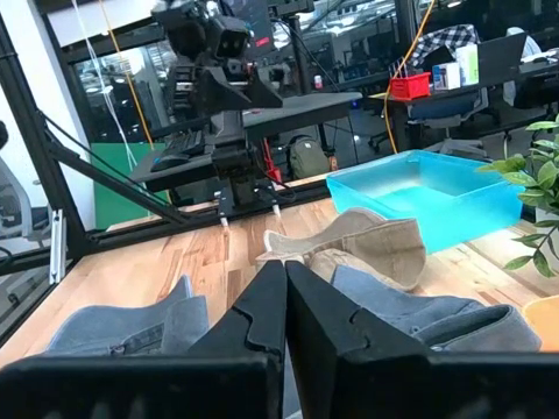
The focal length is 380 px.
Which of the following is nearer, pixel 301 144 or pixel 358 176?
pixel 358 176

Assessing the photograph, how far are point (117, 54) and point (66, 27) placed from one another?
1.752ft

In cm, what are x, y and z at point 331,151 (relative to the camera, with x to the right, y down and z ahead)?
(48.0, -54.3, 362.4)

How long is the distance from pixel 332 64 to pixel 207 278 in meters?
3.548

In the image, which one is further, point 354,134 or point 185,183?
point 354,134

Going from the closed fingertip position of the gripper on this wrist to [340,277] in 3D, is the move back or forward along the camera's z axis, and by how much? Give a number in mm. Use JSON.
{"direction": "forward", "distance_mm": 290}

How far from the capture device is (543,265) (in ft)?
1.225

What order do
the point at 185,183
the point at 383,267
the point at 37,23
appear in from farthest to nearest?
the point at 37,23
the point at 185,183
the point at 383,267

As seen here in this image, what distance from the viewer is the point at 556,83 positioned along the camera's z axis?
338.4 centimetres

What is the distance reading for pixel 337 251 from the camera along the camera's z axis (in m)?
0.475

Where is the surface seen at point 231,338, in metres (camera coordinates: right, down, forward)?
(-0.008, 0.021, 0.062)

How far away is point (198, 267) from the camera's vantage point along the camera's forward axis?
61.0 cm

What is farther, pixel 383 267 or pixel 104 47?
pixel 104 47

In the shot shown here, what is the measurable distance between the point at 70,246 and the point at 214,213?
31.2 cm

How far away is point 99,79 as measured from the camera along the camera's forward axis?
11.381 feet

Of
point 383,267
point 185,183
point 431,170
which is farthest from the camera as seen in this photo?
point 185,183

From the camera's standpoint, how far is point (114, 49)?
343.8 centimetres

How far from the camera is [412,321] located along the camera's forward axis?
0.347m

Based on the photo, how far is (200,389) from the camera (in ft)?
0.113

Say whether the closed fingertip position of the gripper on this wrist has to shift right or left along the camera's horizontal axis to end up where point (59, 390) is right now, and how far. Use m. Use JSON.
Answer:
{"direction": "left", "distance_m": 0.023}

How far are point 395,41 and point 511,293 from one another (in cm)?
378.4

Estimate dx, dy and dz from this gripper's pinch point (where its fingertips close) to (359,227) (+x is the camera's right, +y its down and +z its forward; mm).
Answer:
(99, 5, 390)

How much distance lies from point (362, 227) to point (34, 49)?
395.2cm

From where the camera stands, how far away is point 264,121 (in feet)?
3.930

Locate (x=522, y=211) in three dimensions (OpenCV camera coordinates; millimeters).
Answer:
(325, 3, 530)

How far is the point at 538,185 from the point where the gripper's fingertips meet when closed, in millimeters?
350

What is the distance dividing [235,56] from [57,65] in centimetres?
371.6
